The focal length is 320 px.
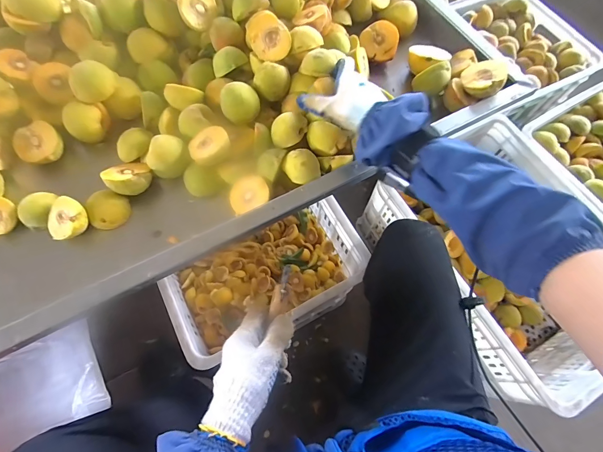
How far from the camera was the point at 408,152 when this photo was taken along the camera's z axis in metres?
0.398

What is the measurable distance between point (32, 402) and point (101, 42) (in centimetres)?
57.0

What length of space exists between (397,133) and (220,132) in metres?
0.245

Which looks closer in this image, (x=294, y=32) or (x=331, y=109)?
(x=331, y=109)

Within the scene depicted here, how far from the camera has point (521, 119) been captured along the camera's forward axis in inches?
35.41

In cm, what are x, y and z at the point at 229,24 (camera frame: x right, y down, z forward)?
(-11.4, -31.9, 51.4)

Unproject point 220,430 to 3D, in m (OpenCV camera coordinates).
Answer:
(-0.077, 0.194, 0.306)

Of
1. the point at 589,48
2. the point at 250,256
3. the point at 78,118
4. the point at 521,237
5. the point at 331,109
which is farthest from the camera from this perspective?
the point at 589,48

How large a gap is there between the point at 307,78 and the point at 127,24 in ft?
0.965

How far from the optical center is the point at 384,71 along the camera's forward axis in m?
0.642

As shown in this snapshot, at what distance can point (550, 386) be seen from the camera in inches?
23.58

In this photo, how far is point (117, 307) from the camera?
70.9 cm

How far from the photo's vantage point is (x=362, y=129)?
0.396 meters

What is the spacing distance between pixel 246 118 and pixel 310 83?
115mm

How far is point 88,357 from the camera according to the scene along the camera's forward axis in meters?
0.566

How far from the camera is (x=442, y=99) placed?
576 mm

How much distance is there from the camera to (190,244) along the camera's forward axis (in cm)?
41.7

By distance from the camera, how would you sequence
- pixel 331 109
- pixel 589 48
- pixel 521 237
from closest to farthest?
1. pixel 521 237
2. pixel 331 109
3. pixel 589 48

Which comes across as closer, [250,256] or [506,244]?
[506,244]

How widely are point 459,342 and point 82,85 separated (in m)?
0.672

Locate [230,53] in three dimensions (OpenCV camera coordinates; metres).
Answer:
(-0.107, -0.260, 0.489)

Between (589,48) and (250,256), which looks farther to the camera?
(589,48)

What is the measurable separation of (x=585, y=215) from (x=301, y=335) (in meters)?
0.631
